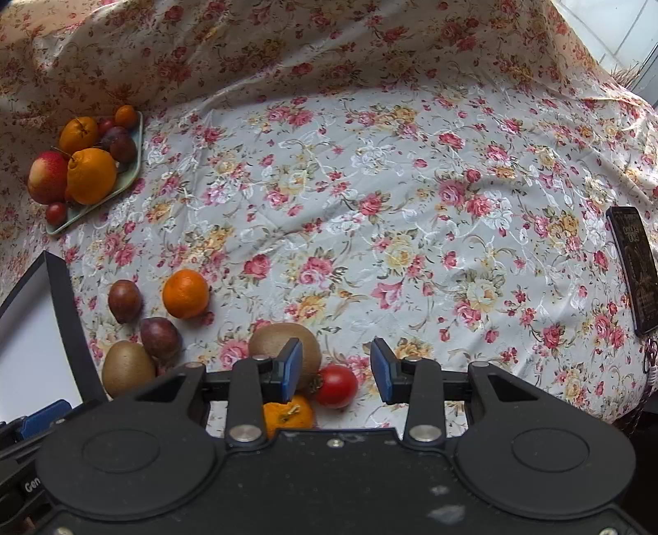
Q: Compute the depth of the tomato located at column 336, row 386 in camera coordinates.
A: About 0.204m.
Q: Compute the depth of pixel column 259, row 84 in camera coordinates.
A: About 0.307m.
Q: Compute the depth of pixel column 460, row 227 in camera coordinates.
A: About 0.267m.
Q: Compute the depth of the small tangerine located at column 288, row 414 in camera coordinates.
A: About 0.195m.
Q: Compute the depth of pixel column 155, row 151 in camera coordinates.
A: About 0.310m.
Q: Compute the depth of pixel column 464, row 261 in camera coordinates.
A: About 0.257m.
